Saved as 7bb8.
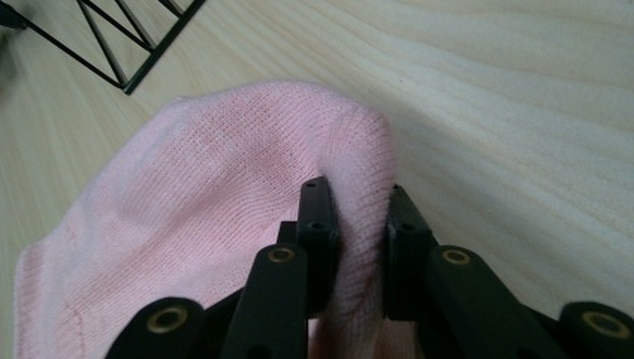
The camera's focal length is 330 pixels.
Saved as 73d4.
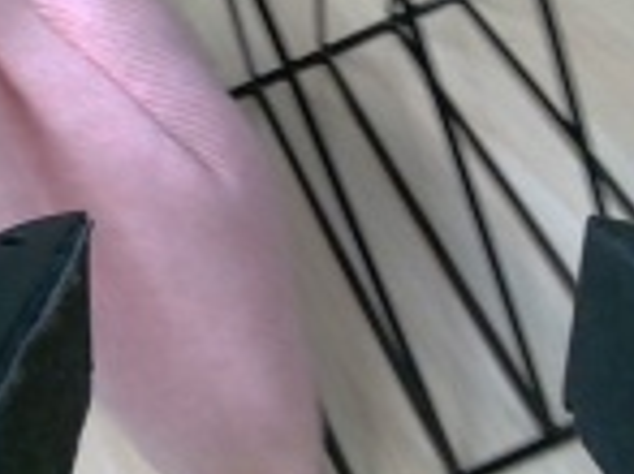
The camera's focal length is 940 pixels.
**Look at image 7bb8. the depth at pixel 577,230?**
0.097 meters

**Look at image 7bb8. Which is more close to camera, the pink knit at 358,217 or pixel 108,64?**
the pink knit at 358,217

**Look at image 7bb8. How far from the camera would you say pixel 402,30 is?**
0.141 meters

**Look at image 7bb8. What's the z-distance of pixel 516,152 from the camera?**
0.110 meters

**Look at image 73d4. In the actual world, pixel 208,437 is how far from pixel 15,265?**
0.150 meters

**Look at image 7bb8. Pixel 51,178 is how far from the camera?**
0.246 meters

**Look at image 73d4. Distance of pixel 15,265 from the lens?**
0.087 meters

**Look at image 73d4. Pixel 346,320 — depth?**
0.330 meters

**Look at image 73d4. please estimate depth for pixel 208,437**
0.230 meters

